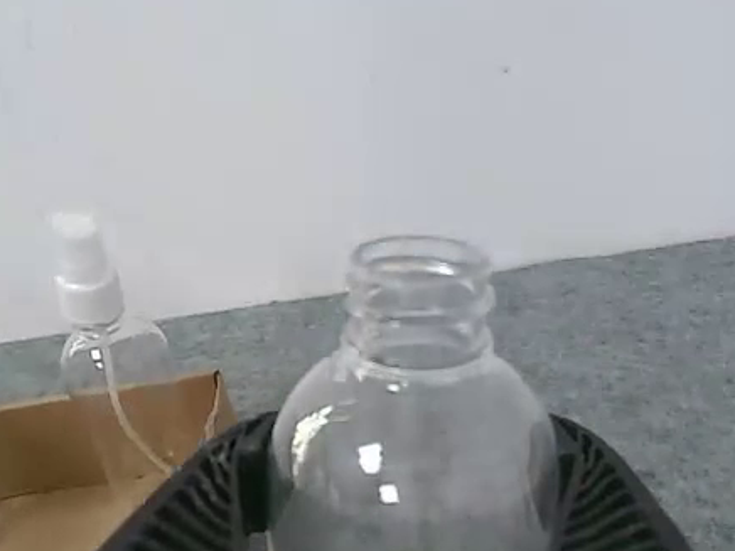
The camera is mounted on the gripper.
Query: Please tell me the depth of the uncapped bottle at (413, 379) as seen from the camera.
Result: About 4.2 in.
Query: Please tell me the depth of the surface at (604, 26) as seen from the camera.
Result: About 16.5 in.
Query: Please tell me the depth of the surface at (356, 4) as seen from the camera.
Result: About 16.7 in.
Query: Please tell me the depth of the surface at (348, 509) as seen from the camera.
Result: About 4.1 in.
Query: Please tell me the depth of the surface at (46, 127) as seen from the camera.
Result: About 18.3 in.
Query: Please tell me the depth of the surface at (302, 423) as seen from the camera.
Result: About 4.5 in.
